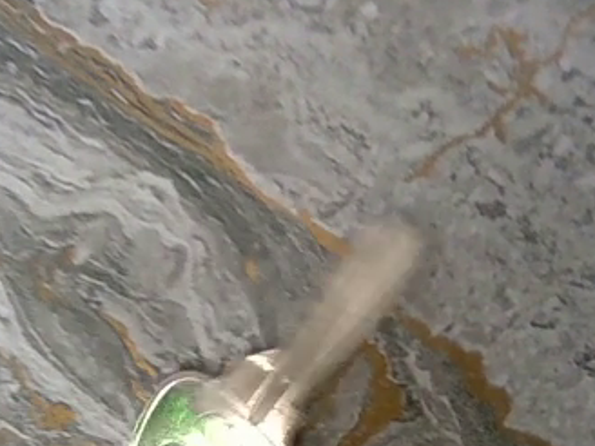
The camera sees the point at (321,405) at a depth of 9.5cm.
The silver key at pixel (220,445) lies at roughly 9.8cm from the camera.
The straight-line distance between the silver key at pixel (220,445) and the point at (521,182) is 5.3cm.
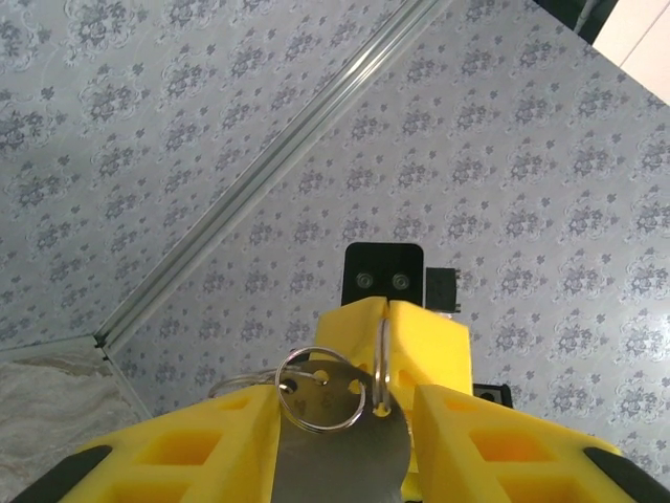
The camera sees the point at (187,314) at a depth of 77.6cm.
The point at (26,115) lies at roughly 37.9cm from the camera.
The straight-line distance between the flat metal tag at pixel (337,451) and the point at (543,254) is 59.4cm.
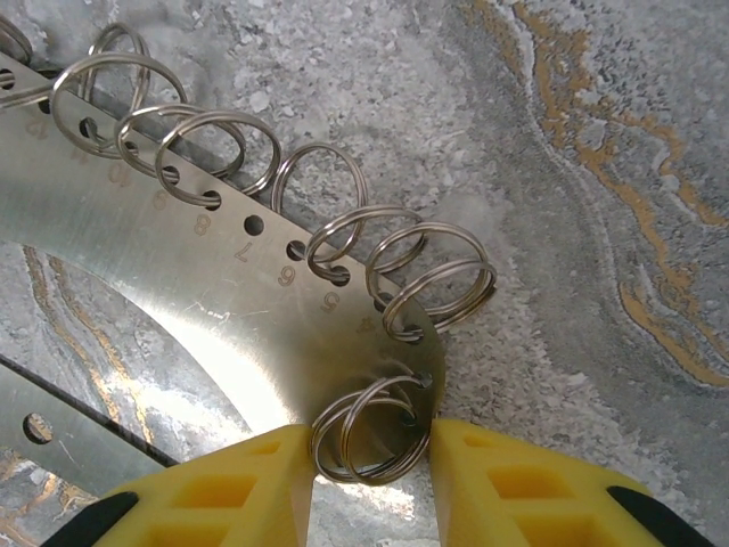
The camera sees the point at (707,386) at a depth of 8.8cm.
The point at (124,96) lies at roughly 9.2cm from the camera.
The straight-line distance between the point at (174,107) and the point at (428,377) is 7.5cm.
